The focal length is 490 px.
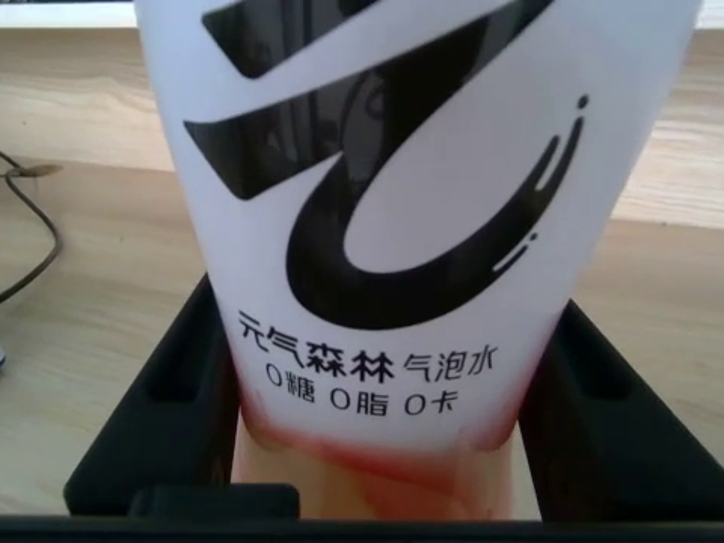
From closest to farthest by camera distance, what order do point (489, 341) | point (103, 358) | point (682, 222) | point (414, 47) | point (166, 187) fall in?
1. point (414, 47)
2. point (489, 341)
3. point (103, 358)
4. point (682, 222)
5. point (166, 187)

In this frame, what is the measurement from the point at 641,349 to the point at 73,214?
0.477m

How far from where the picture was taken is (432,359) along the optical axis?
0.223 feet

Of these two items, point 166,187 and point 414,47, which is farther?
point 166,187

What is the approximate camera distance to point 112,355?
27.8 centimetres

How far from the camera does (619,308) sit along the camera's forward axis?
0.325 m

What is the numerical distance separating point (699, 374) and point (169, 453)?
11.49 inches

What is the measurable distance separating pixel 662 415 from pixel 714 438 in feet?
0.661

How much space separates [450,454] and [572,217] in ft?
0.147

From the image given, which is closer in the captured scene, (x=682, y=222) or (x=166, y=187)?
(x=682, y=222)

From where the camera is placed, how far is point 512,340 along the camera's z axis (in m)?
0.072

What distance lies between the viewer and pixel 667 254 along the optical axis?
1.266 ft

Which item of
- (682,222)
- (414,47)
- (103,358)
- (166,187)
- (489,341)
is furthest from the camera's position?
(166,187)

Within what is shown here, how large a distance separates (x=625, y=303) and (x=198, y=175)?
33.0 centimetres

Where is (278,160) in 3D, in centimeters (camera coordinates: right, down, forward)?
(-0.9, -1.2, 5.3)

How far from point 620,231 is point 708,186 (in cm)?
7.2

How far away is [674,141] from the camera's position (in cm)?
39.4

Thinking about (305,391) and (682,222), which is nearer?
(305,391)

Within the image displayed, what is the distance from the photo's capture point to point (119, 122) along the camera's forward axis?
0.549m

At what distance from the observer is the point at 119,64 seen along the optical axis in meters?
0.511

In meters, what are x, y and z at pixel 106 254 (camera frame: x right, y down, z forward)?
(-0.206, -0.014, 0.387)

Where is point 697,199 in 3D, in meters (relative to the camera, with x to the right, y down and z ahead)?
(0.271, -0.058, 0.413)

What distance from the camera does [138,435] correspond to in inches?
2.79
